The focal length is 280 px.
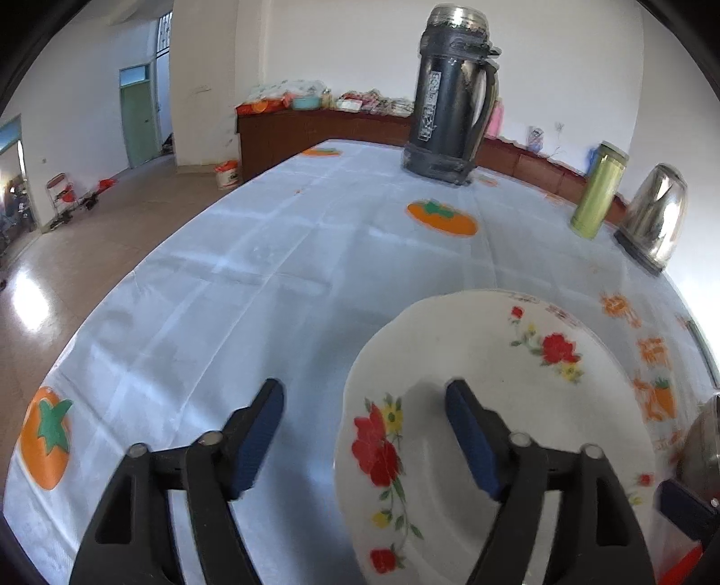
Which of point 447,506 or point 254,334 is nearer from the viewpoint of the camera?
point 447,506

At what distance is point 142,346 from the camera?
145mm

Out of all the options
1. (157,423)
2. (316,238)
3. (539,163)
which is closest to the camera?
(157,423)

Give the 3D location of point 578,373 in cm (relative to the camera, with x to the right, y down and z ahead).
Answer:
(12.4, 3.6, 12.0)

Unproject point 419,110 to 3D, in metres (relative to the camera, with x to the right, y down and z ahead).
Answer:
(0.091, -0.322, 0.356)

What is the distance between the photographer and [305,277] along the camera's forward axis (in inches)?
8.14

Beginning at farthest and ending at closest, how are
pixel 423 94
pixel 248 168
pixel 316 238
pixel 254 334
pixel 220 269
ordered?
1. pixel 248 168
2. pixel 423 94
3. pixel 316 238
4. pixel 220 269
5. pixel 254 334

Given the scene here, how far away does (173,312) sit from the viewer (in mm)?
169

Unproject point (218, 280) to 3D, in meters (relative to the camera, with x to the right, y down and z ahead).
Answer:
(-0.114, -0.024, 0.197)

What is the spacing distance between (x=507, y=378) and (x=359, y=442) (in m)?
0.089

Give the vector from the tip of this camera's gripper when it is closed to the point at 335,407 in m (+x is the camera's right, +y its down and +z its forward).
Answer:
(-0.014, 0.015, 0.005)

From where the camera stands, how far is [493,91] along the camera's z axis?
11.29 inches

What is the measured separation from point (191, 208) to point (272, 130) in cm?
101.6

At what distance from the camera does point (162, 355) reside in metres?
0.143

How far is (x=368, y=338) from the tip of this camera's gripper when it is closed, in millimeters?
44

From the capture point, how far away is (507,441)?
2.75 inches

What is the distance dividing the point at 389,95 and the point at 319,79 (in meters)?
0.676

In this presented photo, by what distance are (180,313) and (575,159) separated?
9.277 feet

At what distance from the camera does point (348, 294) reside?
0.197 meters

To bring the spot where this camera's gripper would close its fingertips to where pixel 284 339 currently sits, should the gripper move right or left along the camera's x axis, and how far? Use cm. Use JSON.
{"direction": "left", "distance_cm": 4.7}

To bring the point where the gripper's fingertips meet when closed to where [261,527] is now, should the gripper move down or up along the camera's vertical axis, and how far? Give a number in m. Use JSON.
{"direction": "down", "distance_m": 0.060}

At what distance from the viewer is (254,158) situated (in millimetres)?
2149

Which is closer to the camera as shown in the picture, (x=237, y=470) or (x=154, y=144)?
(x=237, y=470)

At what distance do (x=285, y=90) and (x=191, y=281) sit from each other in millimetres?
2539

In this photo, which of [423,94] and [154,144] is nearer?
[423,94]

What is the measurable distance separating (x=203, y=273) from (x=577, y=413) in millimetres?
281

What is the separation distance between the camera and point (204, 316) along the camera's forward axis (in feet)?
0.556
